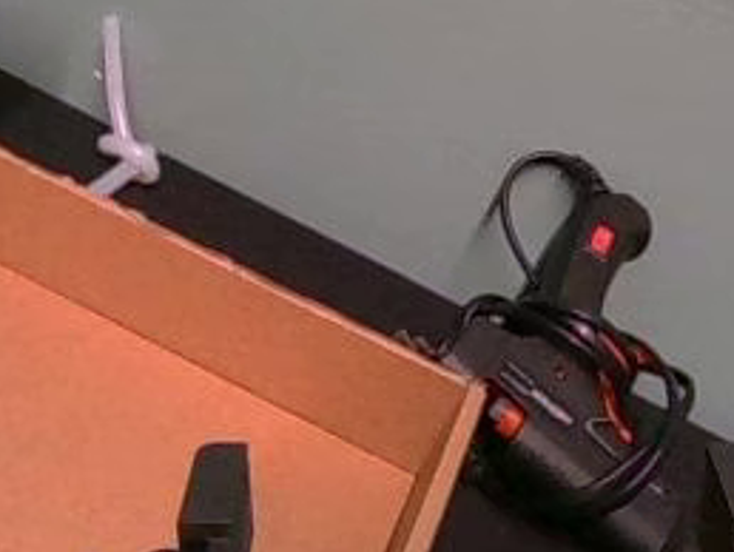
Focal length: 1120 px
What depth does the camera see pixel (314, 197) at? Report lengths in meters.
around 0.441 m
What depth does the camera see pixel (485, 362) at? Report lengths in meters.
around 0.344 m
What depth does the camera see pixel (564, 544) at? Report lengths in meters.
around 0.348 m
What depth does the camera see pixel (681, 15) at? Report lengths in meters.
around 0.364 m
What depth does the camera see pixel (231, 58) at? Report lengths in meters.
around 0.427 m
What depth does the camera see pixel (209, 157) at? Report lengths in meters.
around 0.449 m
